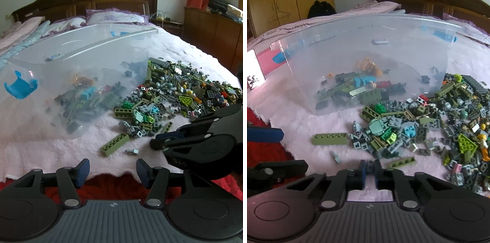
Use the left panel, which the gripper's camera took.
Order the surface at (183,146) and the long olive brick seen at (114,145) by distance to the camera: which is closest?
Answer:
the surface at (183,146)
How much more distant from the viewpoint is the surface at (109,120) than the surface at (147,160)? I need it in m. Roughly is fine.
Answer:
0.05 metres
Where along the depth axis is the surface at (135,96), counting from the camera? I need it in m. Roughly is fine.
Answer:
0.30 metres
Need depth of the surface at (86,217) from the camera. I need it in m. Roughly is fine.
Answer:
0.05 metres
